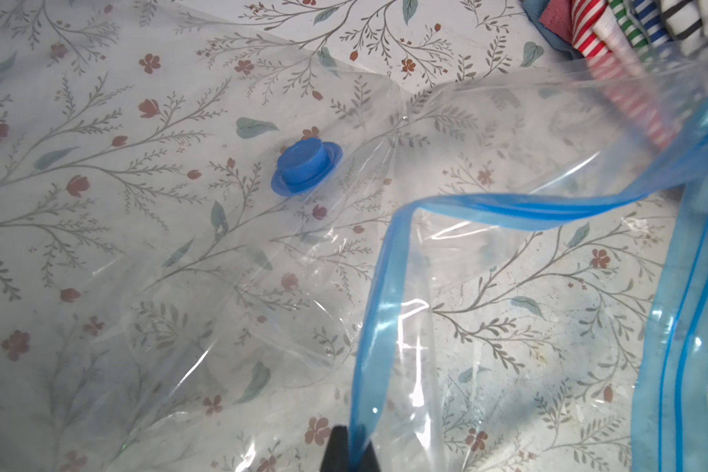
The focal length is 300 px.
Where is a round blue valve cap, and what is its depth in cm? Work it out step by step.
Position in the image: (307, 163)
Opposite edges: (272, 187), (336, 143)
Size in the image = √((336 - 272)² + (187 - 143)²) = 78 px
True size ≈ 6.0 cm
Distance from the camera = focal length · true size / size in the image = 300 · 6.0 / 78 = 23.1 cm
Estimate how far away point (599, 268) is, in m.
0.235
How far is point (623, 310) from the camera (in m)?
0.229
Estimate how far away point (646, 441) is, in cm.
20.9
